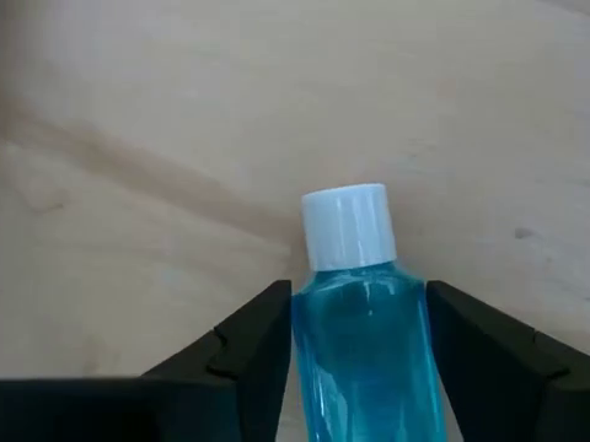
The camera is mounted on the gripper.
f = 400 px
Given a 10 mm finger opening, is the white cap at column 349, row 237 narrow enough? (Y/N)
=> N
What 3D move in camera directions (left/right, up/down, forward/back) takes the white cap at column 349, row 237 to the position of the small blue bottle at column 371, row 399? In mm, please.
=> right by 5, down by 39, back by 4
